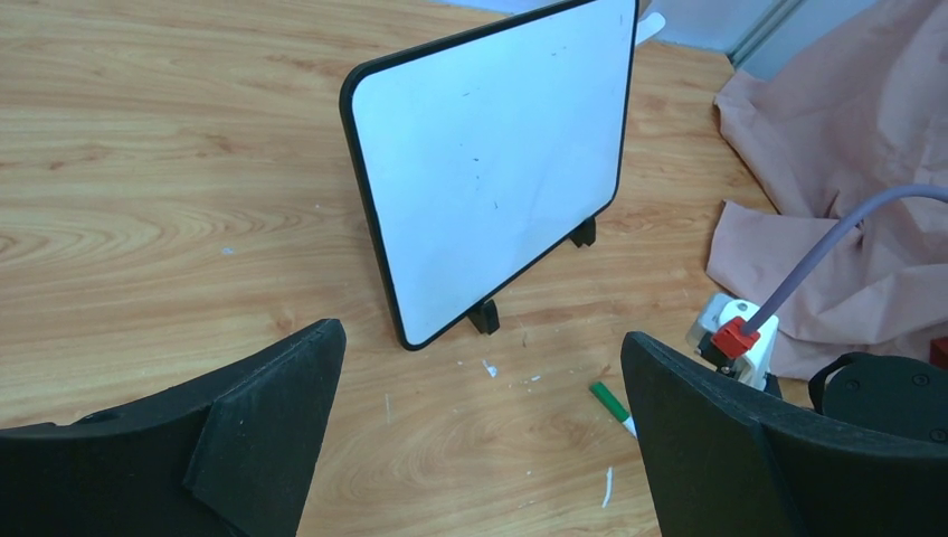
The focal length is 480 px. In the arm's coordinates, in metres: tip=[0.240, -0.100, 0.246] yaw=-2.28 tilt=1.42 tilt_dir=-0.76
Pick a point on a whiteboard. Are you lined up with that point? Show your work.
Whiteboard: at (485, 112)
Spot straight below the gripper: (366, 460)
Error right in the image ≈ 0.026 m
Error up in the image ≈ 0.198 m
Image right, in the arm's axes = (cos(yaw), sin(yaw)) = (cos(-2.28), sin(-2.28)) = (-0.651, -0.759)
Image up, in the arm's axes = (-sin(yaw), cos(yaw)) = (0.759, -0.651)
Move = error right × image right + error up × image up = 0.026 × (-0.651, -0.759) + 0.198 × (0.759, -0.651) = (0.133, -0.149) m
Target = tip + move = (0.240, -0.100) + (0.133, -0.149) = (0.373, -0.249) m
Length of the move = √(0.133² + (-0.149)²) = 0.200 m
Lined up (within 0.02 m)? 0.200 ≥ 0.02, so no
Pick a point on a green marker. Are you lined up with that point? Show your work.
Green marker: at (597, 388)
Spot straight below the gripper: (366, 460)
Error right in the image ≈ 0.194 m
Error up in the image ≈ 0.077 m
Image right, in the arm's axes = (cos(yaw), sin(yaw)) = (cos(-2.28), sin(-2.28)) = (-0.651, -0.759)
Image up, in the arm's axes = (-sin(yaw), cos(yaw)) = (0.759, -0.651)
Move = error right × image right + error up × image up = 0.194 × (-0.651, -0.759) + 0.077 × (0.759, -0.651) = (-0.068, -0.197) m
Target = tip + move = (0.240, -0.100) + (-0.068, -0.197) = (0.172, -0.297) m
Length of the move = √((-0.068)² + (-0.197)²) = 0.208 m
Lined up (within 0.02 m)? 0.208 ≥ 0.02, so no
